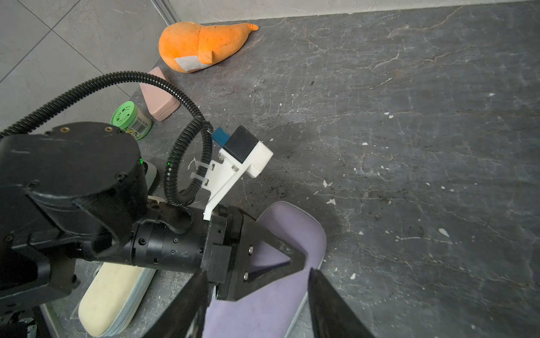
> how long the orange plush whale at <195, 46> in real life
178 mm
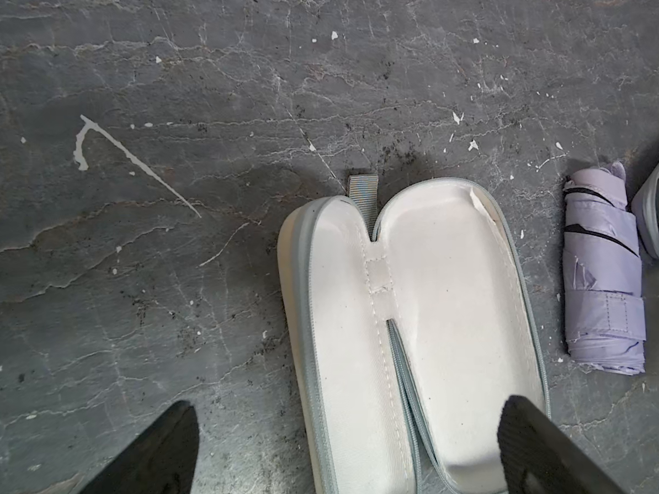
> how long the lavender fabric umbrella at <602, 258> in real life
160 mm
